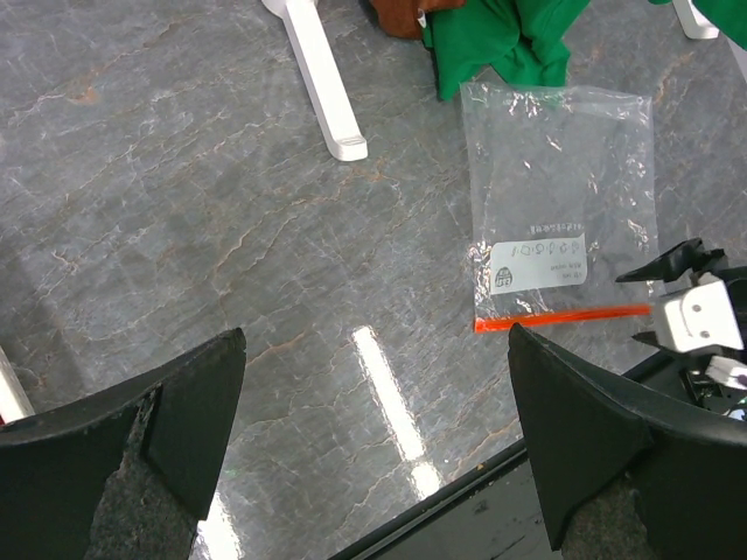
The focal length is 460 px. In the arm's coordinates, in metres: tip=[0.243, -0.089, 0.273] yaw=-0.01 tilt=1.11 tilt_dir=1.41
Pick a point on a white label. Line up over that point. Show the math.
White label: pixel (545, 263)
Spot straight below the gripper: (287, 364)
Error right in the picture: about 0.276 m
Error up in the picture: about 0.111 m
Picture right, in the arm's axes = (cos(yaw), sin(yaw)) = (cos(-0.01), sin(-0.01)) = (1.000, -0.010)
Picture up, in the arm's axes = (-sin(yaw), cos(yaw)) = (0.010, 1.000)
Move = error right * picture right + error up * picture up = 0.276 * (1.000, -0.010) + 0.111 * (0.010, 1.000) = (0.277, 0.108) m
Target = tip + move = (0.243, -0.089) + (0.277, 0.108) = (0.520, 0.019) m
Distance to move = sqrt(0.277^2 + 0.108^2) = 0.297 m
Lined up before moving (within 0.02 m)? 0.297 >= 0.02, so no
